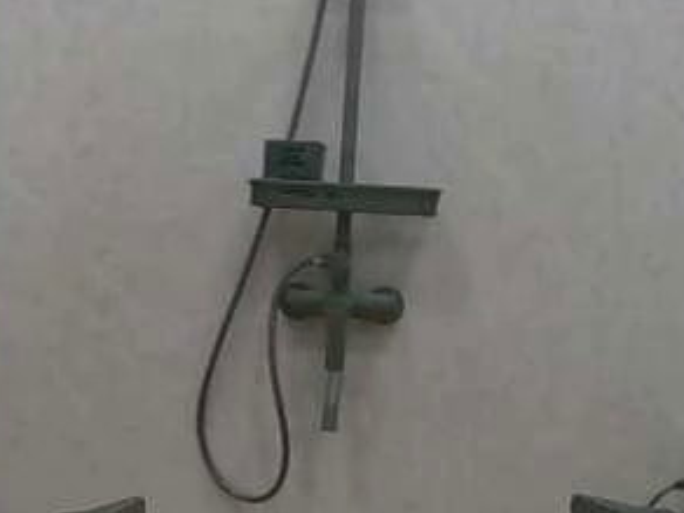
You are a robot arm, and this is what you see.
Operator: Range to the surface at x=319, y=268? In feet, please. Tell me briefly.
Robot: 4.1 feet, roughly.
Operator: Is the surface at x=643, y=268 nearer than 8 feet to the camera or not? (yes/no)
Robot: Yes.
Operator: From where this photo was taken, how far away is the surface at x=495, y=347? In feet, please. Tell me briefly.
Robot: 4.2 feet from the camera.
Operator: Estimate the distance that separates the surface at x=450, y=258 and the surface at x=382, y=345. In feet, please. Tell me briefly.
Robot: Around 0.5 feet.
Operator: Estimate how far from the lens the surface at x=382, y=345 is. In feet, please. Tell me briefly.
Robot: About 4.2 feet from the camera.
Operator: Please report the distance between the lens and the surface at x=345, y=488. In feet, please. Tell me briefly.
Robot: That's 4.2 feet.
